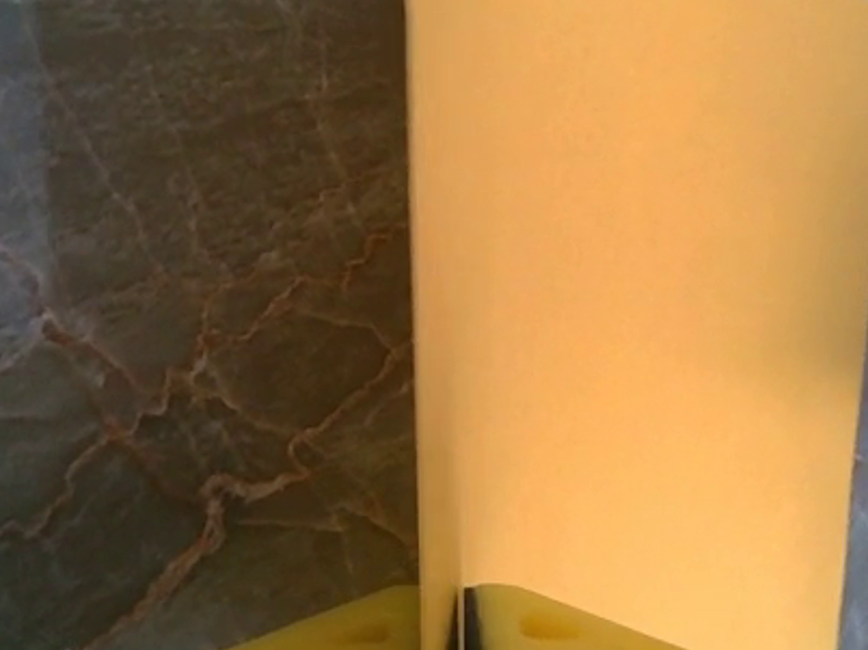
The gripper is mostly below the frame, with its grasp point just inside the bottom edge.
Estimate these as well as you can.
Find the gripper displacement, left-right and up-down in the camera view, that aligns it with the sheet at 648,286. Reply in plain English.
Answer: The move is 3.3 cm right and 1.1 cm up.
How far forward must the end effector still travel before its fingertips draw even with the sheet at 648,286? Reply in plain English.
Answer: 6.6 cm or so.
